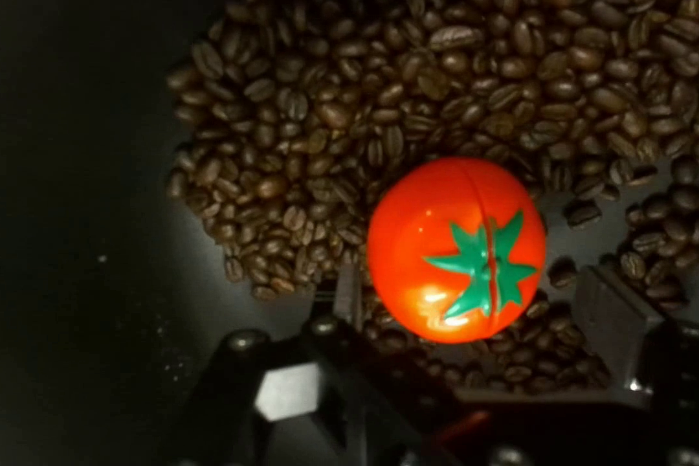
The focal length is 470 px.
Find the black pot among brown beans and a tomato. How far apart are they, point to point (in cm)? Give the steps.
Black pot among brown beans: pixel (327, 116), depth: about 15.9 cm
Tomato: pixel (450, 252), depth: about 13.4 cm
Difference across the image: about 5.8 cm
Depth difference = 15.9 - 13.4 = 2.5 cm
Total distance = sqrt(difference across the image^2 + depth difference^2) = sqrt(5.8^2 + 2.5^2) = 6.3 cm
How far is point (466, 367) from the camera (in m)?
0.199
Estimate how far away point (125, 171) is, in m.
0.153
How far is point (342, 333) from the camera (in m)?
0.121
